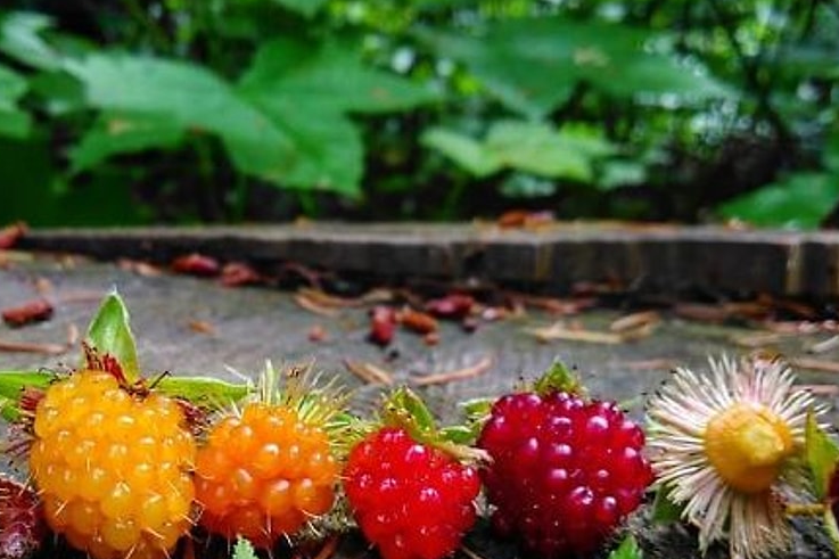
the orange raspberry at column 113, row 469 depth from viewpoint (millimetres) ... 143
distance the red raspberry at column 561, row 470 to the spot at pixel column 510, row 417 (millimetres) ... 9
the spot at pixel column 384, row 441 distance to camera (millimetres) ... 155
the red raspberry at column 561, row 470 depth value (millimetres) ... 155
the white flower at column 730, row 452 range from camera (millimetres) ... 162
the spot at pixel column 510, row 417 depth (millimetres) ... 160
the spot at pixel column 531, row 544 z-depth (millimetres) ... 158
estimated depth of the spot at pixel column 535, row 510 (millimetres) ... 156
